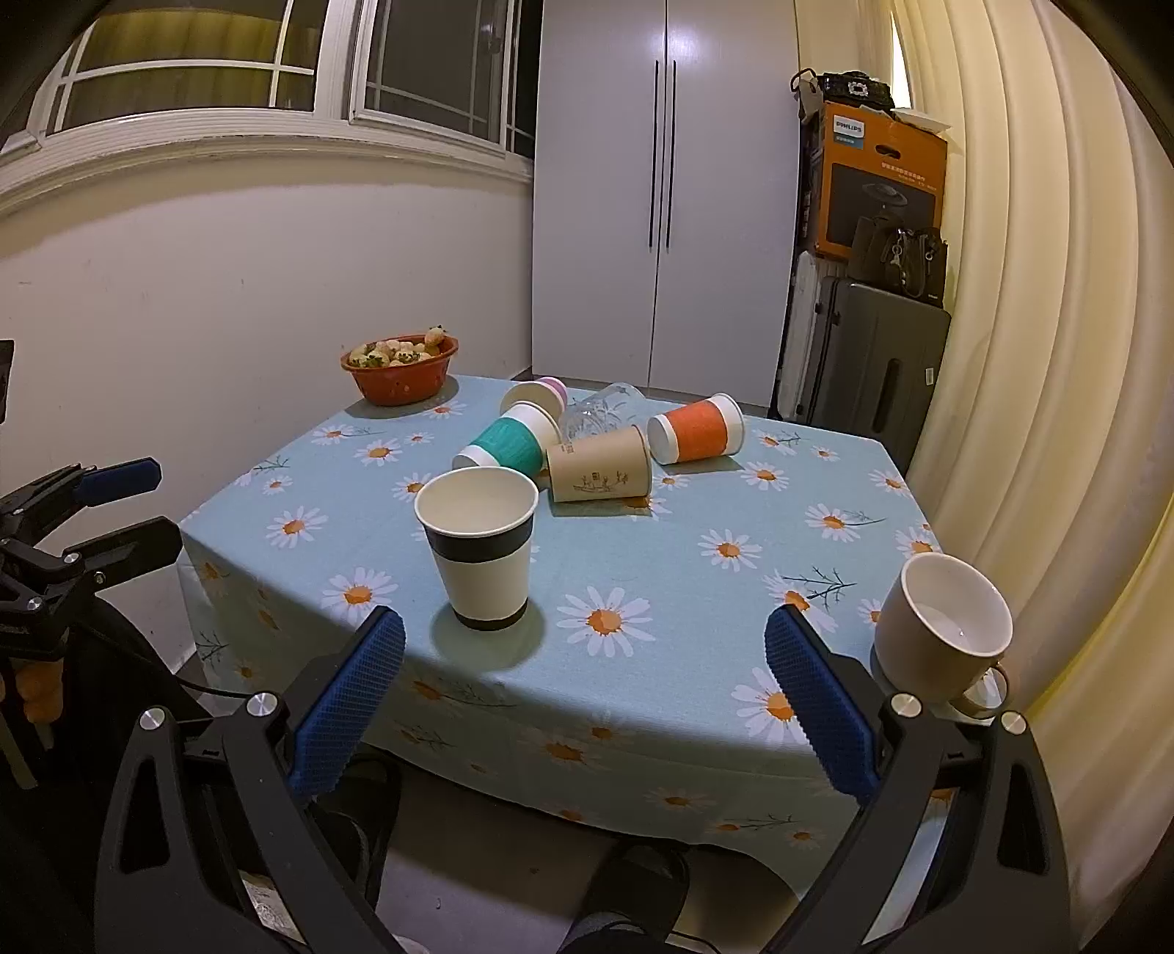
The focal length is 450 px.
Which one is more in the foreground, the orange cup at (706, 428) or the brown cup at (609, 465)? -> The brown cup.
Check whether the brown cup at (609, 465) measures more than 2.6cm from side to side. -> Yes.
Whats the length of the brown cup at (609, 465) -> 8.9cm.
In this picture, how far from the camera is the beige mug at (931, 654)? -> 19.4cm.
